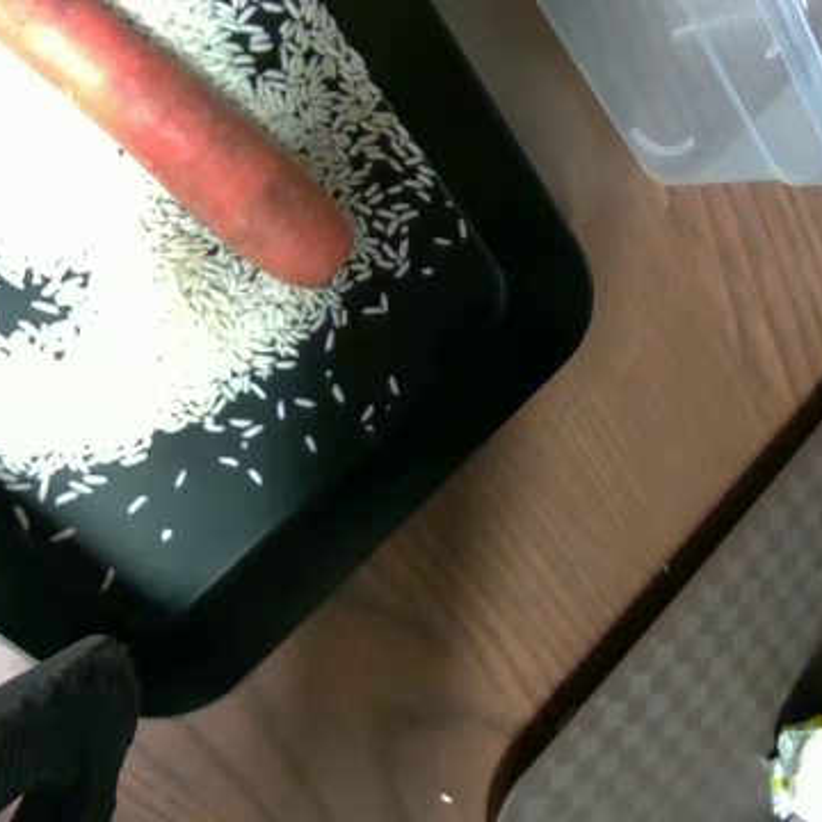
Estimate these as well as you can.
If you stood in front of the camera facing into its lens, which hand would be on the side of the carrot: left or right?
right

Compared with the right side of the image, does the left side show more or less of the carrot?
more

